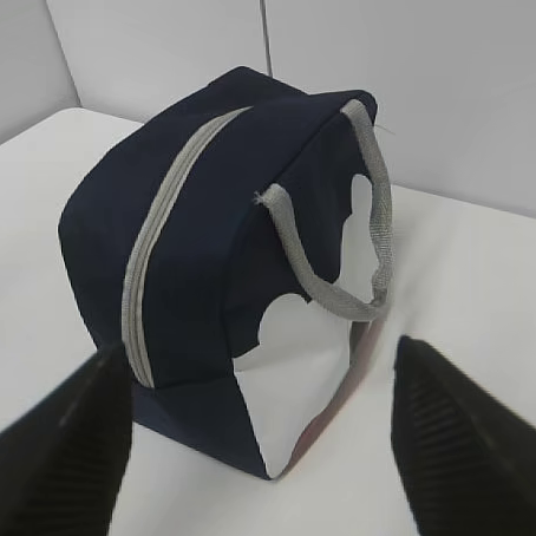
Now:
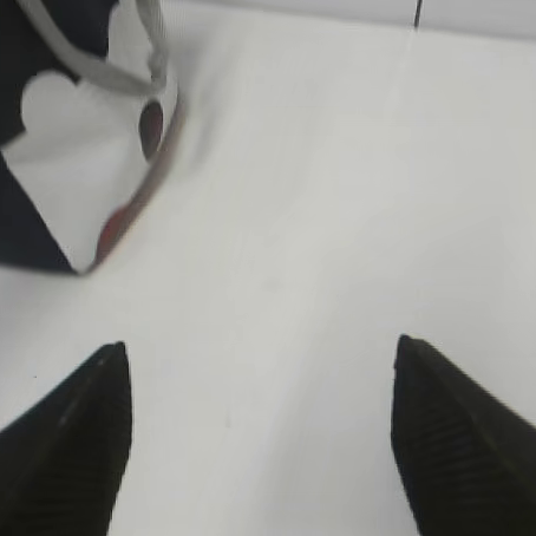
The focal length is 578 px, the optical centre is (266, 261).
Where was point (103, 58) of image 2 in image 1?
[333, 283]
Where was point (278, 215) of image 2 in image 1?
hidden
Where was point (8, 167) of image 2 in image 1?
[234, 373]
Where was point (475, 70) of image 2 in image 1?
out of view
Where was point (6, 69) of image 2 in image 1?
[256, 296]
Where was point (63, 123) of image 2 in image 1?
[288, 337]
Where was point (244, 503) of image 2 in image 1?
out of view
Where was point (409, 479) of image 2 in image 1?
on the gripper
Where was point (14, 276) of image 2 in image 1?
[208, 462]
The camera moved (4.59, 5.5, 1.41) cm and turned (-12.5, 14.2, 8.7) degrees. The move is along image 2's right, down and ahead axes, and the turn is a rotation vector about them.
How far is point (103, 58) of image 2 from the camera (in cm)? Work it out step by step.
Same point in image 1: (333, 283)
Lens distortion: small
Corrected for the turn = (333, 283) rotated by (12.5, -14.2, -8.7) degrees = (182, 156)
Parallax in y = 156 - 58 = 98 px
Pixels from centre = 156 - 261 = -105 px
Depth = (focal length · move down - pixels from centre · move ahead) / parallax = (578 · 5.5 - (-105) · 1.41) / 98 = (3179 - (-148.05)) / 98 = 3327.05 / 98 = 33.9 cm
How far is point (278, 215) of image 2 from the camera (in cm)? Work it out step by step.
Same point in image 1: hidden, so can't triangulate
Depth by eye ≈ 43.0 cm
